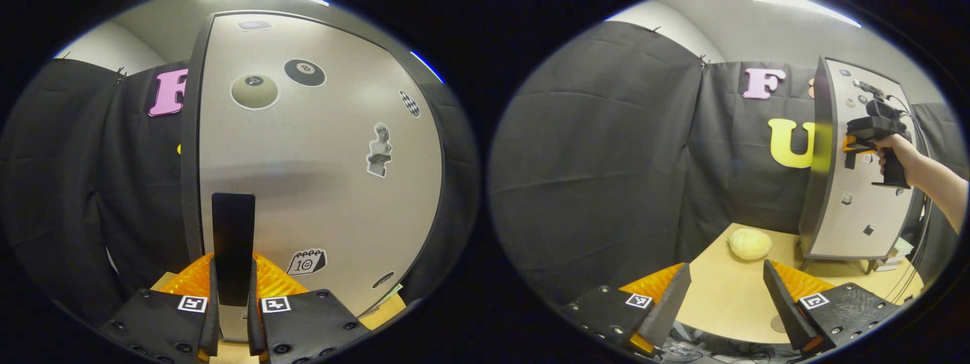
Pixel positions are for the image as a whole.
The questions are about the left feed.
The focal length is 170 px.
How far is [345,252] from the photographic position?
0.444 ft

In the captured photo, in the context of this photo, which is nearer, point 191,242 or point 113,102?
point 191,242

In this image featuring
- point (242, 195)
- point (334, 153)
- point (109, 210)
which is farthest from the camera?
point (109, 210)

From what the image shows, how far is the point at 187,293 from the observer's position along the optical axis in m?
0.07

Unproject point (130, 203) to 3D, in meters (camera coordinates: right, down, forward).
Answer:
(-0.502, 0.107, 0.591)

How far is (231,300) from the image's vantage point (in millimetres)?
109

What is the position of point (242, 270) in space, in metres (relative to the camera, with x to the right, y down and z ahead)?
(0.001, 0.077, 0.105)

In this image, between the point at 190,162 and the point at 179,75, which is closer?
the point at 190,162

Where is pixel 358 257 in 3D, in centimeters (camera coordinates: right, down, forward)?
(13.9, 10.0, 13.4)

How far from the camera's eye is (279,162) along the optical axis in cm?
13.3

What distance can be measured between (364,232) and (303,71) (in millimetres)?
202

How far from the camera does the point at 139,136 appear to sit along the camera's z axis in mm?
605

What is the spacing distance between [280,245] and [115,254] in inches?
34.87

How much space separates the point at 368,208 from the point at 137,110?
912 mm

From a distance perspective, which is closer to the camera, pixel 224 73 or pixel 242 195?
pixel 242 195

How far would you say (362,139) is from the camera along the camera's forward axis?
0.395 feet

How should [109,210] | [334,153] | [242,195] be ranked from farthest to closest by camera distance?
[109,210] → [334,153] → [242,195]

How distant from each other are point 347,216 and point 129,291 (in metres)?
1.16

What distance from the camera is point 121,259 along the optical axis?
565 mm

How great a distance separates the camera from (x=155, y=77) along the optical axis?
60.2 centimetres

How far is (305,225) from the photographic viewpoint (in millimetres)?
136

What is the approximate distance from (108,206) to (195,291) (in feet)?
2.59

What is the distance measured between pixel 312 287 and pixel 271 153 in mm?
185
